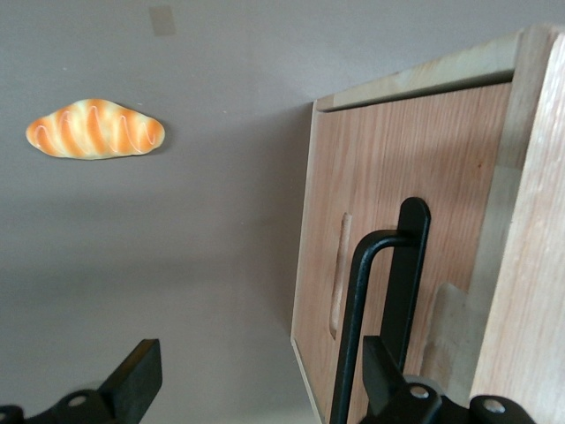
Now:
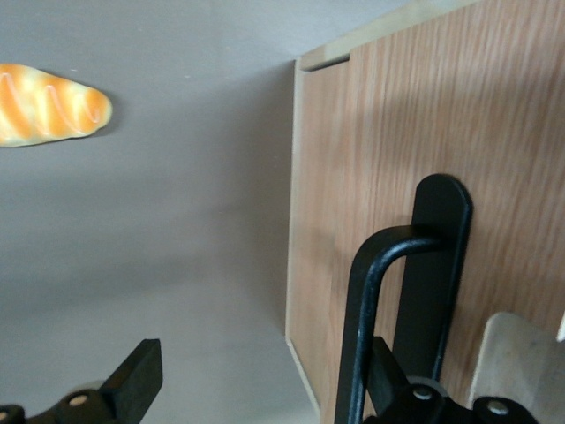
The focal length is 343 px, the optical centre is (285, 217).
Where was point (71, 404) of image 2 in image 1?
on the gripper
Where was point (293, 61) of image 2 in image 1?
[311, 103]
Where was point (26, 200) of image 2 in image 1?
[92, 201]
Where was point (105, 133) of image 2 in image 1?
[157, 153]
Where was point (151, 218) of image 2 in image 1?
[186, 223]
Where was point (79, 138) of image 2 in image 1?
[138, 155]
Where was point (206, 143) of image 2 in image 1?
[235, 165]
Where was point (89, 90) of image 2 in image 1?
[150, 120]
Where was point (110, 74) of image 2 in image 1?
[166, 108]
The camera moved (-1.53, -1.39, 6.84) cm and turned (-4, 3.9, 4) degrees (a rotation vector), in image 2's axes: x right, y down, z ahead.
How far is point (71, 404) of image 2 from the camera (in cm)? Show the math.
Same point in image 1: it moves with the camera, so can't triangulate
Depth ≈ 9.9 cm
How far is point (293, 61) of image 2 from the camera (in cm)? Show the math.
Same point in image 1: (311, 103)
Lens distortion: small
Corrected for the turn = (311, 103) rotated by (4, -3.9, -4) degrees = (279, 75)
Disparity in x = 279 − 293 = -14 px
Pixels from centre = 279 − 285 = -6 px
Depth = (focal length × move right − pixels from centre × move ahead) / disparity = (343 × (-1.53) − (-6) × 6.84) / (-14) = (-524.79 − (-41.04)) / (-14) = -483.75 / (-14) = 34.6 cm
